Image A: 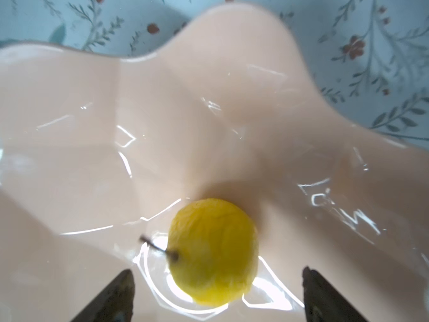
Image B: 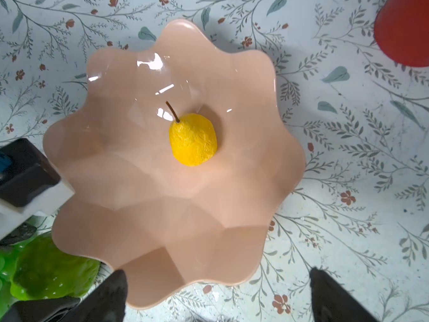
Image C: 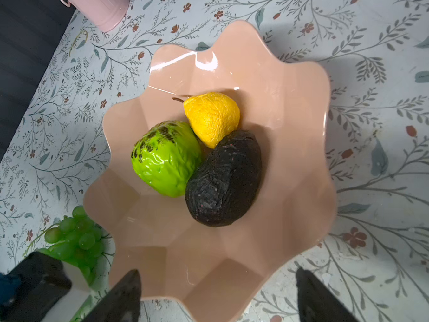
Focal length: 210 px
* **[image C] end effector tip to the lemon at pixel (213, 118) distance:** 13.7 centimetres
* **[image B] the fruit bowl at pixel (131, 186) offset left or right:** 10.2 centimetres to the left
